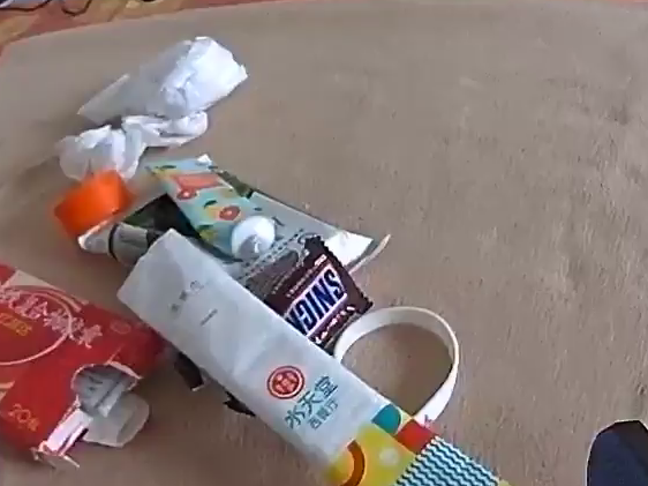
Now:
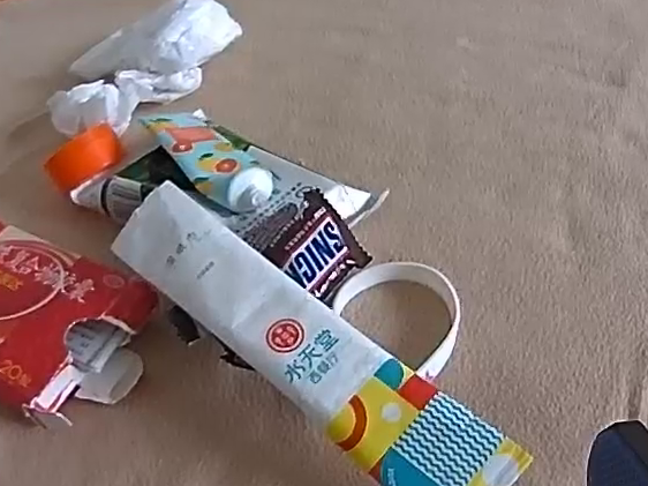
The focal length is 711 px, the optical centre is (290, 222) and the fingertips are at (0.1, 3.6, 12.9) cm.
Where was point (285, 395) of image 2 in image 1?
[287, 441]
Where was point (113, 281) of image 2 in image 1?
[120, 327]
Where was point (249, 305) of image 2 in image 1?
[251, 352]
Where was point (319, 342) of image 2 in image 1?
[319, 388]
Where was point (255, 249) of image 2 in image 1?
[257, 297]
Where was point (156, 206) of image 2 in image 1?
[160, 254]
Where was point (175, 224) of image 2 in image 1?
[179, 272]
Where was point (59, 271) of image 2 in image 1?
[67, 317]
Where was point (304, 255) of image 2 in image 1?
[305, 302]
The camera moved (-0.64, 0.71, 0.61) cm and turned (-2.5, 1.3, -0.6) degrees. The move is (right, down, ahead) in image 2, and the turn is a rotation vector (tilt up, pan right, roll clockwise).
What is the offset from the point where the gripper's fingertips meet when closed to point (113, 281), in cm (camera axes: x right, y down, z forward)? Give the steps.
Same point in image 1: (120, 327)
Lens distortion: too large to triangulate
Depth by eye ≈ 32.0 cm
Right of the camera ≈ -8.2 cm
Down from the camera ≈ 2.7 cm
Offset = (right, down, depth) - fingertips = (-8.2, 2.7, 32.0) - (0.1, 3.6, 12.9) = (-8.3, -0.9, 19.1) cm
If I closed now, would that point be between the fingertips? no
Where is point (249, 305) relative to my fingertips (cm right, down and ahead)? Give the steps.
Same point in image 1: (251, 352)
Lens distortion: small
Corrected for the turn = (251, 352) rotated by (2.5, -1.3, 0.6) degrees = (234, 320)
Shift in x = 234 - 249 = -15 px
Pixels from centre = 234 - 290 = -56 px
Depth = (focal length × move right - pixels from centre × move ahead) / shift = (711 × (-0.64) - (-56) × 0.61) / (-15) = (-455.04 - (-34.16)) / (-15) = -420.88 / (-15) = 28.1 cm
Right of the camera = (x - centre x) × depth / focal length = (249 - 290) × 28.1 / 711 = -1.6 cm
Down from the camera = (y - centre y) × depth / focal length = (305 - 222) × 28.1 / 711 = 3.3 cm
Offset = (right, down, depth) - fingertips = (-1.6, 3.3, 28.1) - (0.1, 3.6, 12.9) = (-1.7, -0.3, 15.2) cm
If I closed now, would that point be between the fingertips? no
